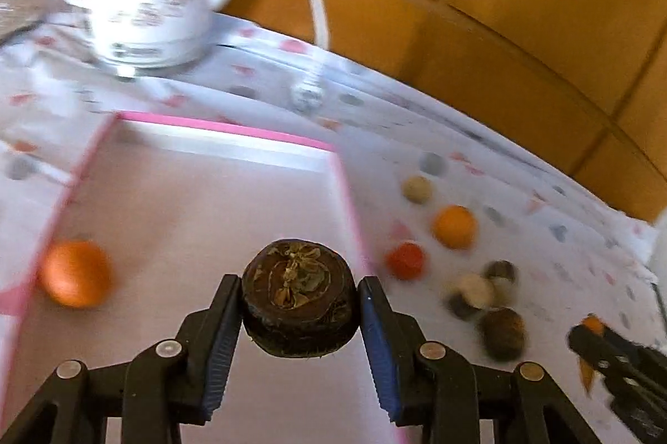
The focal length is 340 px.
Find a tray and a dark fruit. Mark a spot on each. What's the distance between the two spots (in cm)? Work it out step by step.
Tray: at (341, 192), depth ≈ 25.0 cm
Dark fruit: at (298, 297), depth ≈ 10.4 cm
Offset across the image ≈ 4.6 cm
Depth offset = 25.0 - 10.4 = 14.6 cm
Straight-line distance = √(offset across the image² + depth offset²) = √(4.6² + 14.6²) = 15.3 cm
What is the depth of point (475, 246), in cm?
30.5
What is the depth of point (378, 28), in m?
0.43
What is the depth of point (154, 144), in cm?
25.8
